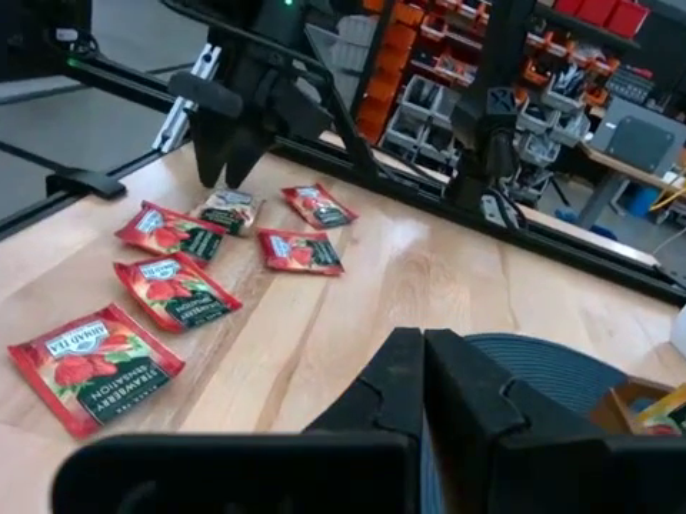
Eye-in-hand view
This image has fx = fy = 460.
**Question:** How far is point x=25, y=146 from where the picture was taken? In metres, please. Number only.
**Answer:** 2.180

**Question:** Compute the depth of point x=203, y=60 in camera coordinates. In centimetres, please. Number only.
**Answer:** 58.0

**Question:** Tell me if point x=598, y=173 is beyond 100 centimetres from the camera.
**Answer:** Yes.

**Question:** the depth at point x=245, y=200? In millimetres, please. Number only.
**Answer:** 498

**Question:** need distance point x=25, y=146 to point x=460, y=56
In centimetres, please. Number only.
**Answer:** 201.9

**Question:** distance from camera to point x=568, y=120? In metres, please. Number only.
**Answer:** 1.970

